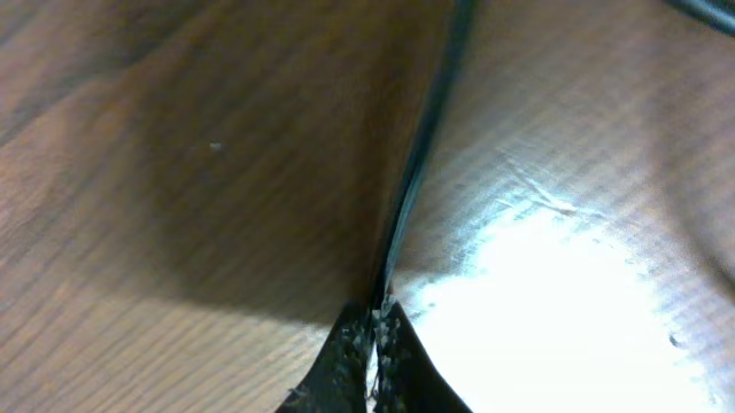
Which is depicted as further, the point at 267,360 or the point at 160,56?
the point at 267,360

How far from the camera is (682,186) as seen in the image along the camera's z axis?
3.32 inches

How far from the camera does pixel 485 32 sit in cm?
7.7

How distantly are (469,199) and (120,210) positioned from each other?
0.088 m

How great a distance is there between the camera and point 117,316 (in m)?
0.106

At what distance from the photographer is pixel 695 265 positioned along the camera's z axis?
0.297ft

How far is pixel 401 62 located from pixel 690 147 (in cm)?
6.7

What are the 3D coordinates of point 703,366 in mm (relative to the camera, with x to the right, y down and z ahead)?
(91, 43, 99)

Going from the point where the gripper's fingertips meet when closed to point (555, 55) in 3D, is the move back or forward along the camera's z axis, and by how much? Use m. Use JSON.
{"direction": "back", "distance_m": 0.017}

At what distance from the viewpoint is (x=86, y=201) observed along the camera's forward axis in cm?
9.5

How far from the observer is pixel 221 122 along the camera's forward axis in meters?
0.086

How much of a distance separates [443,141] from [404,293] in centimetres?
4.0

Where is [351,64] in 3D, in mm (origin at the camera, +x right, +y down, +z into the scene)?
(-3, -30, 80)

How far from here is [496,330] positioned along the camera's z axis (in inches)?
3.93

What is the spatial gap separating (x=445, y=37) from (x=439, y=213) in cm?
3.9

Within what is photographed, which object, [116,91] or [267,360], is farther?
[267,360]

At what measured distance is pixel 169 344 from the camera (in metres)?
0.108

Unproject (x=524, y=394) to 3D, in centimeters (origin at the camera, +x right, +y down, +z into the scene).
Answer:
(4.6, 5.4, 10.6)

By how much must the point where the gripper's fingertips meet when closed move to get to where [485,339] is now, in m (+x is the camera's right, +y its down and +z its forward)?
(0.033, 0.002, 0.006)

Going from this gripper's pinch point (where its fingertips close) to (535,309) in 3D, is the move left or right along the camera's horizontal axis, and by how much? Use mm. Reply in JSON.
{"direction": "right", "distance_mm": 45}

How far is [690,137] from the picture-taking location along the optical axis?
0.265 feet

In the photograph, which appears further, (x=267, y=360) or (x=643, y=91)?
(x=267, y=360)

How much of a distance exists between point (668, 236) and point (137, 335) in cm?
14.4

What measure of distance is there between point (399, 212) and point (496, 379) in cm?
5.7

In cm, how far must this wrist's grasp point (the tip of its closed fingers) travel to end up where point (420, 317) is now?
1.7
